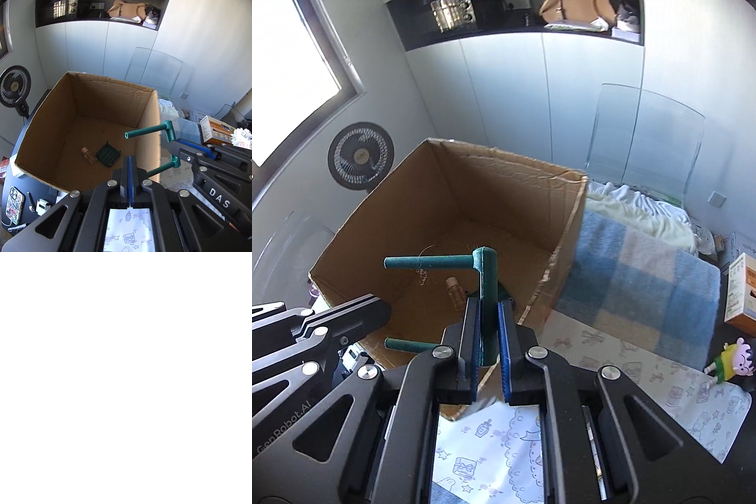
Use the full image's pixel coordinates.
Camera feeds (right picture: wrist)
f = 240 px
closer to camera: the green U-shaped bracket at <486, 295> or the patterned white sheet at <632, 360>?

the green U-shaped bracket

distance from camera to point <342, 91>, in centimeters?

84.2 centimeters

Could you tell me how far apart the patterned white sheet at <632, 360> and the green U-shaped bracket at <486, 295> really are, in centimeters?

35.3 centimeters

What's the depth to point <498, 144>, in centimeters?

139.7 centimeters

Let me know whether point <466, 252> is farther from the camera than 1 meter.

no

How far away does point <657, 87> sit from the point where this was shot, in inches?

25.2 inches

